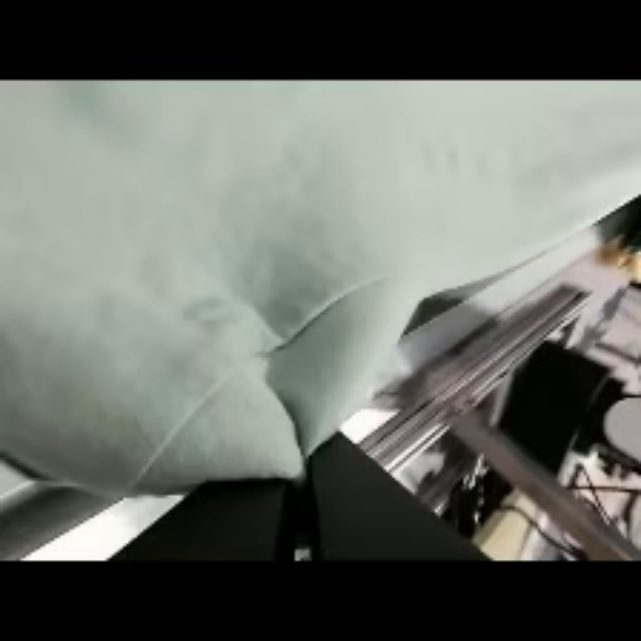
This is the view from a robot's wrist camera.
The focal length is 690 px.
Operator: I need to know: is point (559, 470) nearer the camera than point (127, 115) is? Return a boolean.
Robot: False
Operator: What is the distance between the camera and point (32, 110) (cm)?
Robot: 17.6
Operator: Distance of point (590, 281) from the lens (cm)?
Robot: 86.7
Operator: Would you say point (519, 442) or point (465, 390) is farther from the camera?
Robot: point (519, 442)
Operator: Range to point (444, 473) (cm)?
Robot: 66.0
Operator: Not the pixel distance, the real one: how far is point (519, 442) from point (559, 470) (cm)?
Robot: 4.6
